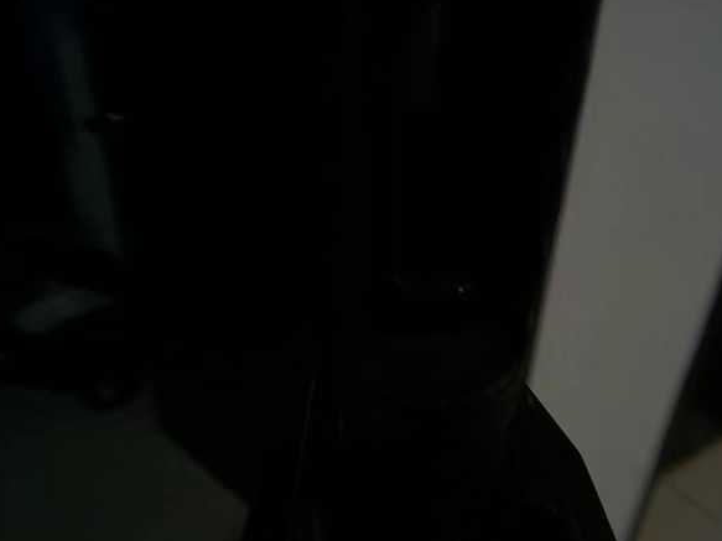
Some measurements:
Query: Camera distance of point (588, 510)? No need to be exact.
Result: About 0.07 m
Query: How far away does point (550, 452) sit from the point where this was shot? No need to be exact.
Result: About 0.07 m
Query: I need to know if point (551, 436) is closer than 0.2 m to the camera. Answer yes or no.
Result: Yes
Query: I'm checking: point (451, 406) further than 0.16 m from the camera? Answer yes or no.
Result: No
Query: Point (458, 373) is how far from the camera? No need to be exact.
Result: About 0.08 m
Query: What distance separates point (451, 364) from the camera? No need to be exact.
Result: About 0.08 m
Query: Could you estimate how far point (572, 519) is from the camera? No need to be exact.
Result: About 0.07 m
